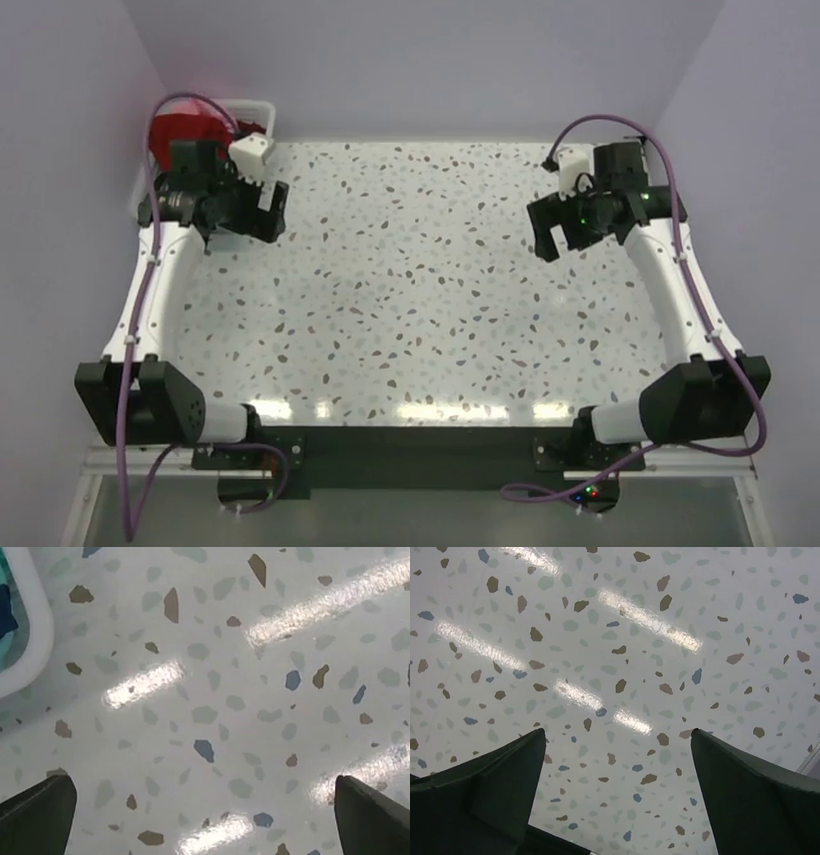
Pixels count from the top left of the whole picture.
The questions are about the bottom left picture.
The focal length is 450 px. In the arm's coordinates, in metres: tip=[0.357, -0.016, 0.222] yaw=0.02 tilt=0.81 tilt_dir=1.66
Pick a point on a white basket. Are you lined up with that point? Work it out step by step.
White basket: pixel (30, 620)
Spot straight below the gripper: (230, 732)
Gap right in the image ≈ -0.110 m
Gap up in the image ≈ 0.070 m
Image right, in the arm's axes = (cos(yaw), sin(yaw)) = (cos(0.02), sin(0.02)) = (1.000, 0.020)
Image up, in the arm's axes = (-sin(yaw), cos(yaw)) = (-0.020, 1.000)
Move = gap right * image right + gap up * image up = -0.110 * (1.000, 0.020) + 0.070 * (-0.020, 1.000) = (-0.111, 0.068) m
Goal = tip + move = (0.357, -0.016) + (-0.111, 0.068) = (0.246, 0.052) m
Length of the move = sqrt((-0.111)^2 + 0.068^2) = 0.130 m
Lined up (within 0.02 m)? 0.130 >= 0.02, so no
